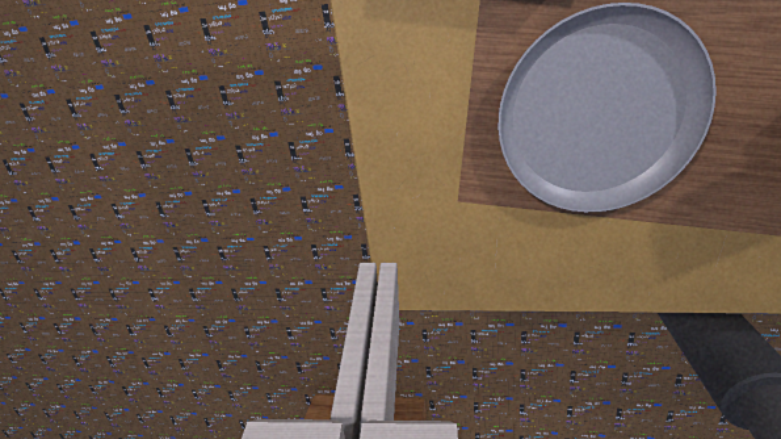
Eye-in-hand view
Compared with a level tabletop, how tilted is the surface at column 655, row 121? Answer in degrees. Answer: 0
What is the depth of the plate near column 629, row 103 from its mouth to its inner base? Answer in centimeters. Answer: 1.7
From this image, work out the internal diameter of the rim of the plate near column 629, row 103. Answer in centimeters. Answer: 17.1
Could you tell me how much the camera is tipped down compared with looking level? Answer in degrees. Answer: 63
